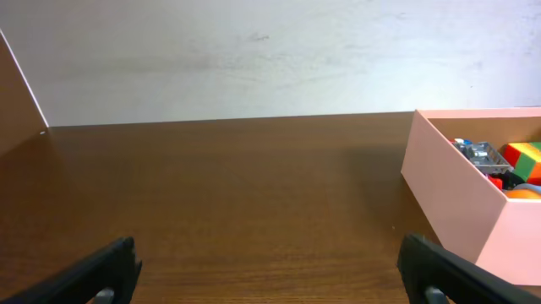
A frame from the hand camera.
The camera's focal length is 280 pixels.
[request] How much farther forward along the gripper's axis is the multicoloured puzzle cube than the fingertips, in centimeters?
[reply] 24.7 cm.
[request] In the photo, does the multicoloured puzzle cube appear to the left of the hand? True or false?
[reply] False.
